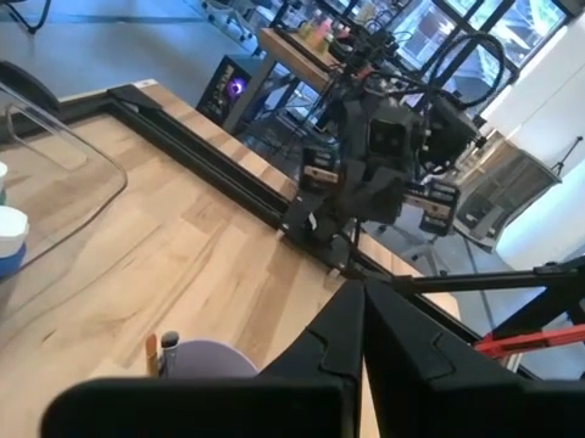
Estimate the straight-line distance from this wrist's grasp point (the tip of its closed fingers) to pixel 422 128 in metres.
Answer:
0.35

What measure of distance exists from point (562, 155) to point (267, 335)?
460.9cm

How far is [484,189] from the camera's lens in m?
2.52

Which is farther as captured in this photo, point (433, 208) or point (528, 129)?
point (528, 129)

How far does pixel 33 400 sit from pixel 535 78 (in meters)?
4.86

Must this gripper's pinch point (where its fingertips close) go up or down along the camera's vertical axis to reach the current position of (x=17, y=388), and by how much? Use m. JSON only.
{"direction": "down", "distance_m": 0.100}

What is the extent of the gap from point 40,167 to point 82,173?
0.04m

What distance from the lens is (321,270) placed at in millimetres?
616

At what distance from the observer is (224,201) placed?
0.61 metres

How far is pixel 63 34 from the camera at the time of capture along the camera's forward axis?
248.4cm

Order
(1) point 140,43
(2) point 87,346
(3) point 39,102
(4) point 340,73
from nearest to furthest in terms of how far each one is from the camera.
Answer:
(2) point 87,346 < (3) point 39,102 < (4) point 340,73 < (1) point 140,43

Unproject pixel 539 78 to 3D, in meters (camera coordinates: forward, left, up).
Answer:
(3.929, -2.616, 1.496)

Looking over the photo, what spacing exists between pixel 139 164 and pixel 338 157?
0.28m

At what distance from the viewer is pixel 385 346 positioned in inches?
3.09

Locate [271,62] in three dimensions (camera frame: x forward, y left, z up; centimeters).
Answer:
(176.9, 9.0, 69.2)

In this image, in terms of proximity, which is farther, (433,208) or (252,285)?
(252,285)

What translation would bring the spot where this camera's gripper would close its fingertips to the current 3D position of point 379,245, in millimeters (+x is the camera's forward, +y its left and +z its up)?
(665, -153, -32)

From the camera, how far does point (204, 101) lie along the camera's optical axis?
96.88 inches

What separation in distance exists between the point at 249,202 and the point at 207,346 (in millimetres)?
390

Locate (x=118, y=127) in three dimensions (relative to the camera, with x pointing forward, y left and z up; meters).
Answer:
(0.599, 0.249, 0.133)

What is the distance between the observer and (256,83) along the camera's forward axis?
180.3 centimetres

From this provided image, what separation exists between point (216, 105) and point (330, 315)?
8.196ft

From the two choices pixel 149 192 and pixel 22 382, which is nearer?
pixel 22 382

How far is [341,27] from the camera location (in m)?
2.09

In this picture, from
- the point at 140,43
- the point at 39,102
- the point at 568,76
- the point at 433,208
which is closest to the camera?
the point at 433,208

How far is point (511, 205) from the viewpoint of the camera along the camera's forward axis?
101.00 inches

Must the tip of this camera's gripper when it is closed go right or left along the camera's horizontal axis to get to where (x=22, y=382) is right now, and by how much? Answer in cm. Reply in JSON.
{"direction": "left", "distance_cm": 21.3}
